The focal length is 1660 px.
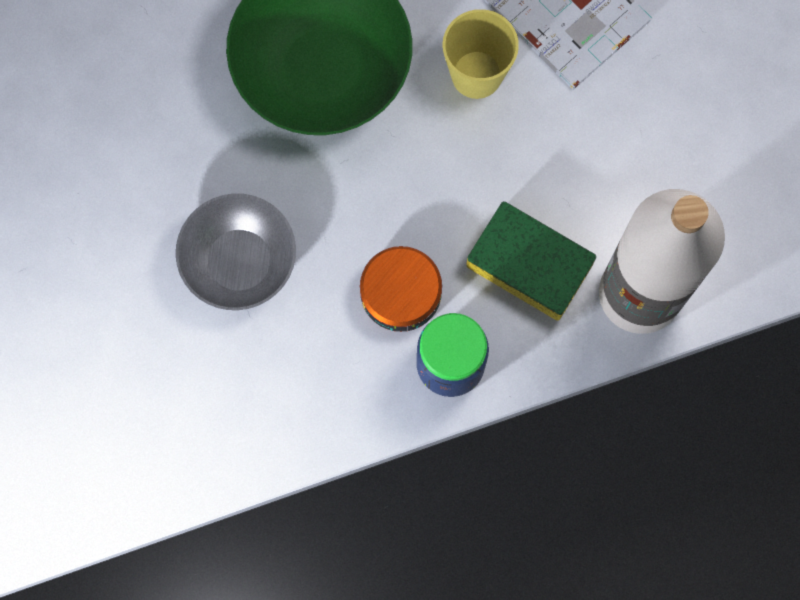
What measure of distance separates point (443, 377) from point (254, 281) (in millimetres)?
245

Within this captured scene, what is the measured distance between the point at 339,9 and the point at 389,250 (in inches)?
11.04

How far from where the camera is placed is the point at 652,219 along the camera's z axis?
147.8 centimetres

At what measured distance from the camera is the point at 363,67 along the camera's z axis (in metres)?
1.785

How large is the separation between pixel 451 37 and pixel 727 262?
1.225 ft

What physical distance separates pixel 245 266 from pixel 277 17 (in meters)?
0.275

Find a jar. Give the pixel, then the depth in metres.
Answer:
[452,354], 1.618 metres

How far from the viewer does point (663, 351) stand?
5.645ft

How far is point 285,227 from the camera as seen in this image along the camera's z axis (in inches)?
67.54

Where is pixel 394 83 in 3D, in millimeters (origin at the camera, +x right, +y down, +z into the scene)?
(-6, -228, 1747)

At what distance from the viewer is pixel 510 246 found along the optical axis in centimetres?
171.0

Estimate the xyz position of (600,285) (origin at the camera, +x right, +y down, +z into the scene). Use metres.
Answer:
(0.208, -0.015, 1.722)

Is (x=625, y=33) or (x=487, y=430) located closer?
(x=625, y=33)

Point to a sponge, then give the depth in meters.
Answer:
[530, 260], 1.706 meters

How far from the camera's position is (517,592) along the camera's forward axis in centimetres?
226.7

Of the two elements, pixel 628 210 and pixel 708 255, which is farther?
pixel 628 210

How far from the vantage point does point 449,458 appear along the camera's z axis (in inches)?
90.86

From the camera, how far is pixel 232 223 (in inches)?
68.60
